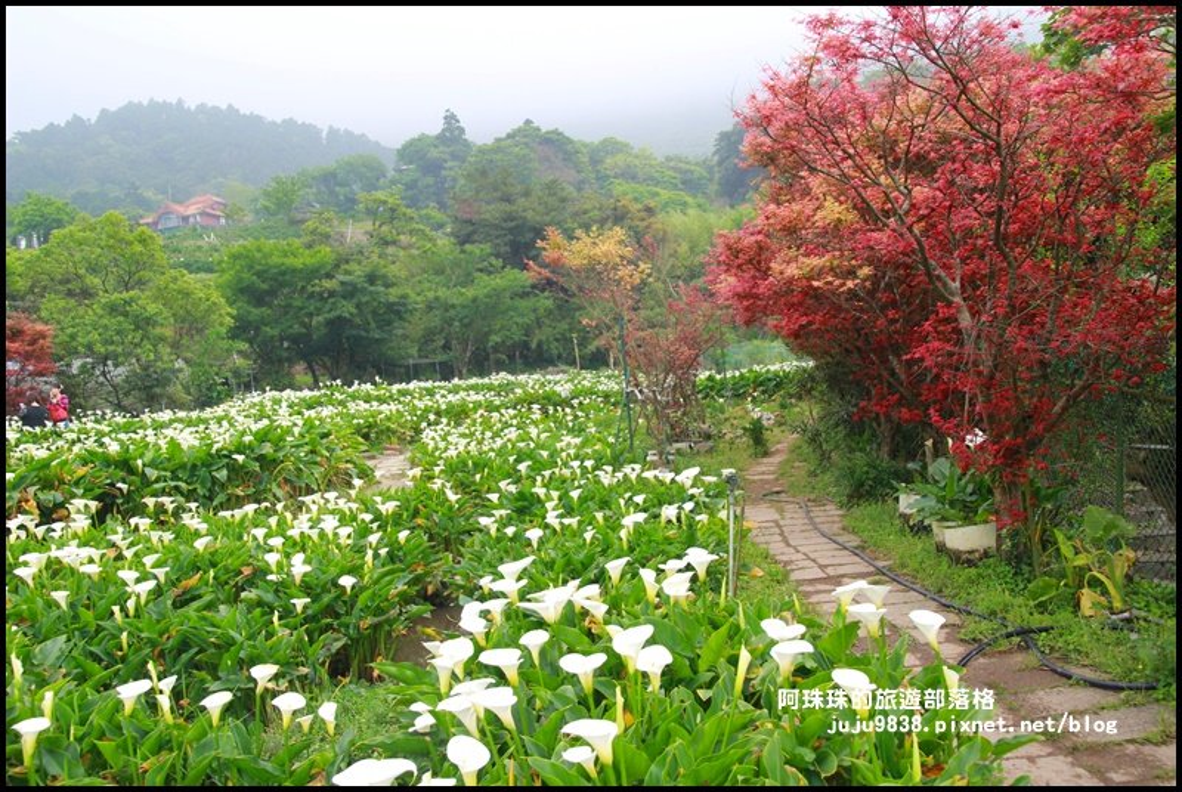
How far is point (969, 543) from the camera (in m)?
4.691
